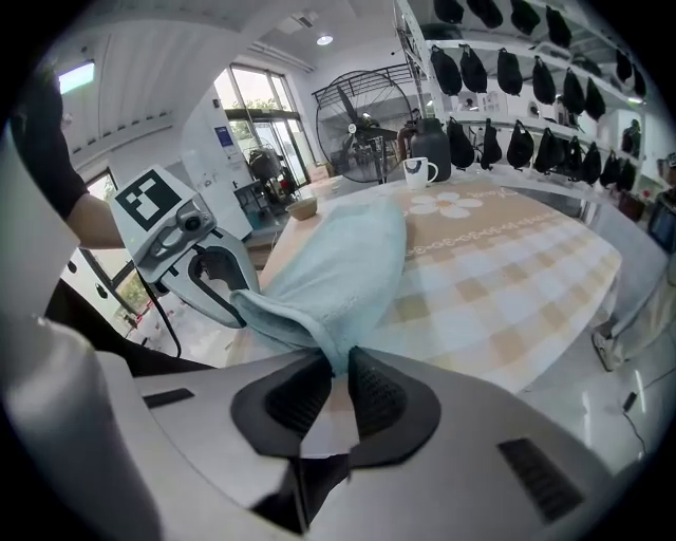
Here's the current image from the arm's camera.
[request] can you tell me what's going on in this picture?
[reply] a gripper is holding the edge of a light blue cloth over a table while a second gripper sits close to it on the left, in a room with a big fan and racks of dark hanging items.
[request] Tell me which of the point at (391,229) and the point at (483,200) sits nearer to the lens.
[reply] the point at (391,229)
[request] Along the camera's viewing axis, how much farther is the point at (465,184) than the point at (449,359)? Report lengths in inches.
[reply] roughly 11.8 inches
[request] Which one is more distant from the lens: the point at (454,336) or the towel near (342,264)?
[reply] the towel near (342,264)
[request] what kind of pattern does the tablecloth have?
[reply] it has tan and white checks, with a white flower design toward the far end.
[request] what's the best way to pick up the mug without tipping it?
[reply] grip the handle, keep it upright
[request] Can you tell me whether the point at (462,144) or the point at (475,291) is closer to the camera?
[reply] the point at (475,291)
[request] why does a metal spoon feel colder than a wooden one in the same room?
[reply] metal conducts heat away from your hand faster than wood does.
